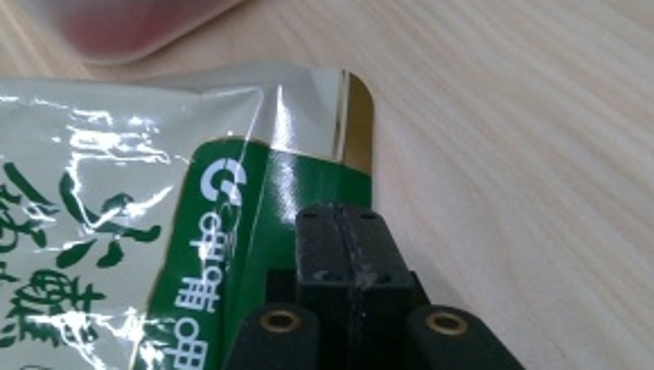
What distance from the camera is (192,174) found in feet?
0.361

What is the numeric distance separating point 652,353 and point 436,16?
11.0 centimetres

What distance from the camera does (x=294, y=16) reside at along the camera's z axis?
0.160 metres

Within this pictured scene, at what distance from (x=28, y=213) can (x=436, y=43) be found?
0.409 feet

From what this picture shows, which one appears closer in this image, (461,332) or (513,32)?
(461,332)

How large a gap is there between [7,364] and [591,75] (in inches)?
6.94

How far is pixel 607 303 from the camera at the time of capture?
12.6 cm

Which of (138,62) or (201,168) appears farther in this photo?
(138,62)

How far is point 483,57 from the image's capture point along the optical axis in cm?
15.6

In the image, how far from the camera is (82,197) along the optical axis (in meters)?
0.109

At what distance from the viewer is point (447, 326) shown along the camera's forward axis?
0.233ft

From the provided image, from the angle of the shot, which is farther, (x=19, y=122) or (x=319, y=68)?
(x=319, y=68)

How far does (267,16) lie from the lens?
159 mm

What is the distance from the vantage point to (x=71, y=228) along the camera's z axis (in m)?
0.105

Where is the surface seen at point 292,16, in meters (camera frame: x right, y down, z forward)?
(-0.012, -0.054, 0.160)

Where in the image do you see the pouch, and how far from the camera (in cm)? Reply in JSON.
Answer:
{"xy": [34, 249], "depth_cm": 10.2}

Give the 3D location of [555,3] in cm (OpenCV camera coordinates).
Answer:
(7.3, -5.8, 16.6)

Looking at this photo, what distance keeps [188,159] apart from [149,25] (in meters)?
0.050
